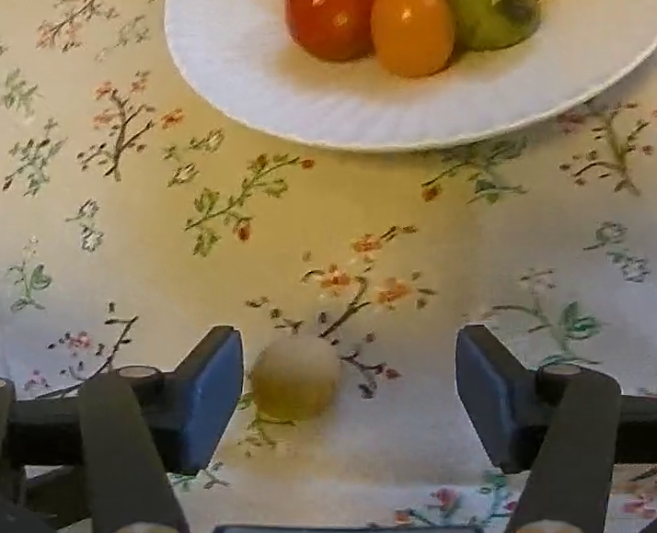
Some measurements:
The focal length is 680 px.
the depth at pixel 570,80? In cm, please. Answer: 19.4 cm, roughly.
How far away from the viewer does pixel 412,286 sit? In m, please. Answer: Its depth is about 0.215 m.
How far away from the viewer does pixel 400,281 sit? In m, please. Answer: It's about 0.217 m away.
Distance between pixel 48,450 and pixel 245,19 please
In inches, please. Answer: roughly 8.5 in
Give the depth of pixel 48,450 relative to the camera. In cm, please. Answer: Roughly 8.8 cm.
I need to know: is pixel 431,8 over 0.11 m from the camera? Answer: yes
